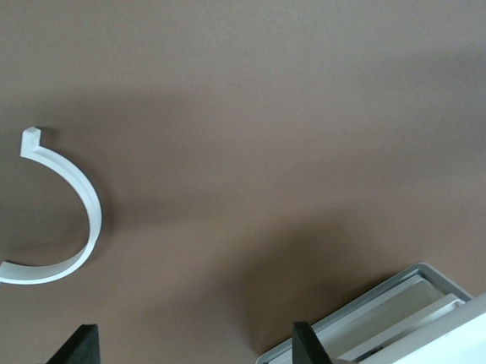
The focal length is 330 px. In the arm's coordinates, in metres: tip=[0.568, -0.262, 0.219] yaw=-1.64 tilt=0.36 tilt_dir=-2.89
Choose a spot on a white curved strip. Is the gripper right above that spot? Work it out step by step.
White curved strip: pixel (95, 214)
Going straight down, the gripper lands at: (184, 179)
Offset right in the image ~ -0.099 m
Offset up in the image ~ -0.029 m
Image right, in the arm's axes = (cos(yaw), sin(yaw)) = (cos(-1.64), sin(-1.64)) = (-0.069, -0.998)
Image up, in the arm's axes = (-sin(yaw), cos(yaw)) = (0.998, -0.069)
Move = offset right * image right + offset up * image up = -0.099 * (-0.069, -0.998) + (-0.029) * (0.998, -0.069) = (-0.022, 0.101) m
New position = tip + move = (0.568, -0.262) + (-0.022, 0.101) = (0.546, -0.161) m
Length of the move = sqrt((-0.022)**2 + 0.101**2) = 0.103 m
Lined up (within 0.02 m)? 0.103 >= 0.02, so no
